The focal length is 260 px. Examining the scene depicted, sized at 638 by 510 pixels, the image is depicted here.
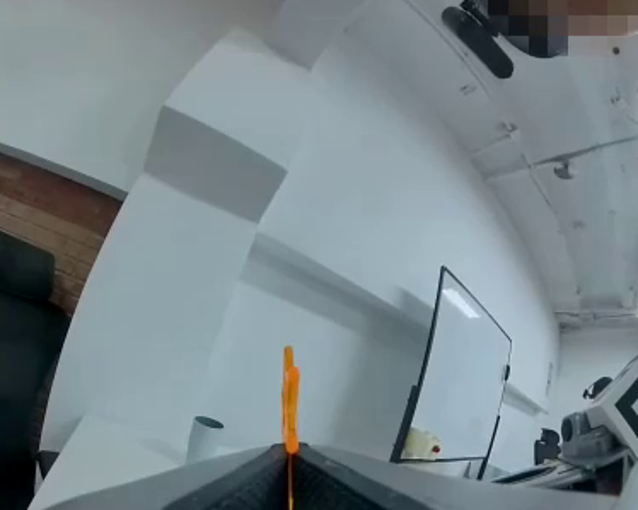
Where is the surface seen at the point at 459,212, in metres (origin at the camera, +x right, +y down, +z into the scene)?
(0.994, -0.333, 1.798)

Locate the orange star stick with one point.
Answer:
(289,401)

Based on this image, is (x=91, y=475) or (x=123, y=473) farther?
(x=123, y=473)

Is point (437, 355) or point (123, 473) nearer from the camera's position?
point (123, 473)

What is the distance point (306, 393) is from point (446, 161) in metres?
1.84

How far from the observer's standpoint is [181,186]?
0.74 metres

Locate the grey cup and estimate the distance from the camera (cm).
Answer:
(205, 437), 44.0 cm

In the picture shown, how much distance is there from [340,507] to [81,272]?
100.0 centimetres

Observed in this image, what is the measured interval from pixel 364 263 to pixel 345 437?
2.796ft

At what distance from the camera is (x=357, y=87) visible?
1462 millimetres

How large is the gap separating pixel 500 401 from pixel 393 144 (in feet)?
6.17

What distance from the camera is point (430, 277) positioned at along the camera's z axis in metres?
1.40

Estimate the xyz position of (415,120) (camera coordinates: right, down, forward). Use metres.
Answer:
(0.662, -0.942, 1.744)

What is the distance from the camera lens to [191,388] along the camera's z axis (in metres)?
0.60

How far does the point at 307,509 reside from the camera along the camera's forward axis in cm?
6.6

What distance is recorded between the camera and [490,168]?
2.21 m

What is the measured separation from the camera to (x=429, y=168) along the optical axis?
1.67 m

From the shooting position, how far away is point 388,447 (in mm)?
1199

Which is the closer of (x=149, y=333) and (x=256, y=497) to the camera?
(x=256, y=497)
